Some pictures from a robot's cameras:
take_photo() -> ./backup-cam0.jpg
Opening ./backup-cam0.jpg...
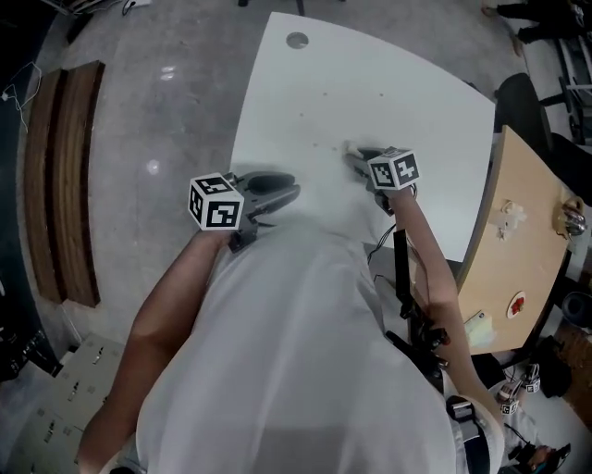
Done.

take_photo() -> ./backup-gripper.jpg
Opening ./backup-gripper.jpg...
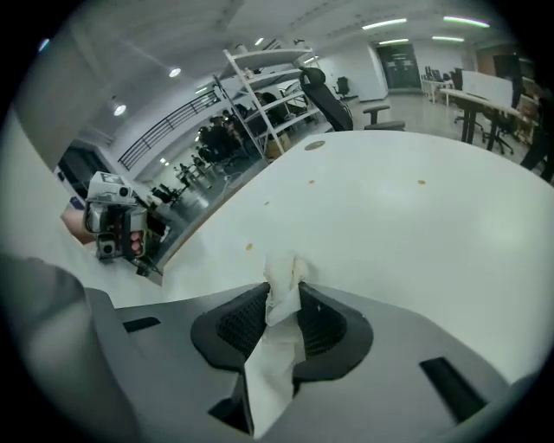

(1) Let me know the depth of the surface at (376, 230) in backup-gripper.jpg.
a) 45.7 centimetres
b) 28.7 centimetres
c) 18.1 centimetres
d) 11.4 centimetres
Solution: d)
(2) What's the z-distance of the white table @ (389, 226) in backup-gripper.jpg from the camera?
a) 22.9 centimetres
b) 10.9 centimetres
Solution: b)
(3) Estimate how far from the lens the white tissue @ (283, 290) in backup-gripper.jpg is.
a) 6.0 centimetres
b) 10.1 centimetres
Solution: b)
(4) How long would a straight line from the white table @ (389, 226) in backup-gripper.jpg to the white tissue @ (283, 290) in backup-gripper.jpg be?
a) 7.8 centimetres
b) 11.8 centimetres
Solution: b)
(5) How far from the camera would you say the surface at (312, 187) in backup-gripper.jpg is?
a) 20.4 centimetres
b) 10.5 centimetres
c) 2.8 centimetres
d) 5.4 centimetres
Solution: a)
